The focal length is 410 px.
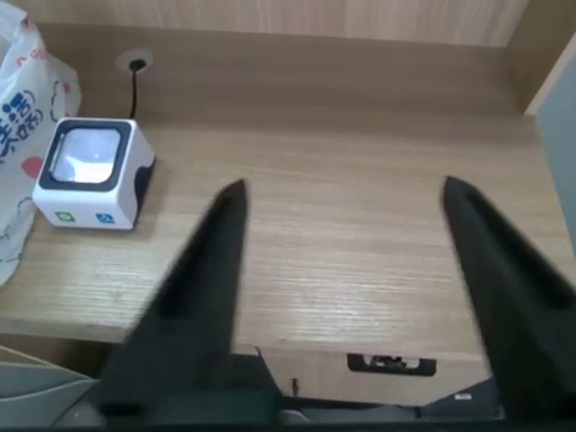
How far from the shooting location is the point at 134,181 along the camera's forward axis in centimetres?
47.5

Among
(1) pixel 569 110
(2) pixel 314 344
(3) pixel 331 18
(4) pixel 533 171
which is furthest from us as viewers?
(1) pixel 569 110

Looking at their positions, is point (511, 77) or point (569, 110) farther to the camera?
point (569, 110)

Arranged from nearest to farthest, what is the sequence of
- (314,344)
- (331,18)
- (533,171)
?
1. (314,344)
2. (533,171)
3. (331,18)

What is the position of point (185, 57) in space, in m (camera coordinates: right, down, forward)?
(-0.155, -0.243, 0.632)

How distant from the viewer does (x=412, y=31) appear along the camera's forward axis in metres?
0.621

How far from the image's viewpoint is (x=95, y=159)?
0.455 meters

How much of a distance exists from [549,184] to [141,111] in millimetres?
550

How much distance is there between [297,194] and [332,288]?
12.5 cm

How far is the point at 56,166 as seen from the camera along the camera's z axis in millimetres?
455

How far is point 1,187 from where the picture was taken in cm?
44.0

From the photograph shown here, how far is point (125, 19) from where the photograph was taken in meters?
0.663

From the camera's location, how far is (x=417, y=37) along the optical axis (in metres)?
0.628

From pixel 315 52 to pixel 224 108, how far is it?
17.6 centimetres

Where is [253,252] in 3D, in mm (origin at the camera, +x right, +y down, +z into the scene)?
(-38, 40, 458)

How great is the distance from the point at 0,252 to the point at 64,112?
18.1 centimetres

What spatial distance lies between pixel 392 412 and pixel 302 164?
76.8 centimetres

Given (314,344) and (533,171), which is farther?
(533,171)

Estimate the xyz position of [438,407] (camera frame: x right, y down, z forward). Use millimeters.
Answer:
(379, 481, 1003)

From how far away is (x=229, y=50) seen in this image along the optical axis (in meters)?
0.638

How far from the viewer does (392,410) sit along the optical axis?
1003 mm

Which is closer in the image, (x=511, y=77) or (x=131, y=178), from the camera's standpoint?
(x=131, y=178)

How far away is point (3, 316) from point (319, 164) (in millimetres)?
380
